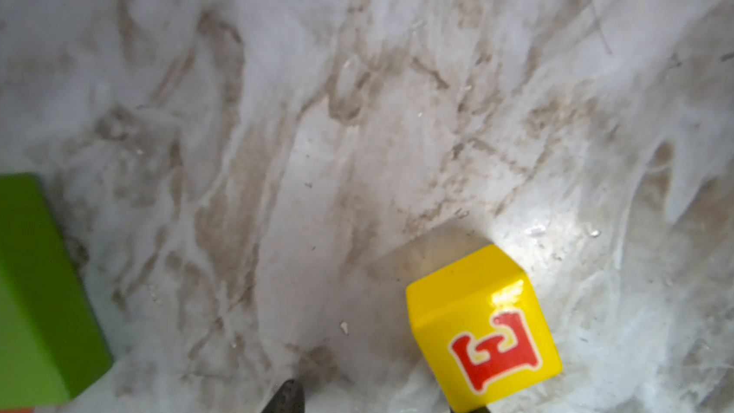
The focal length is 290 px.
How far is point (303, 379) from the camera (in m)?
0.10
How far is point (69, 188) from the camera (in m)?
0.08
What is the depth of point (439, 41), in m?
0.07
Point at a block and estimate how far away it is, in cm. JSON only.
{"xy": [478, 323], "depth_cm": 6.9}
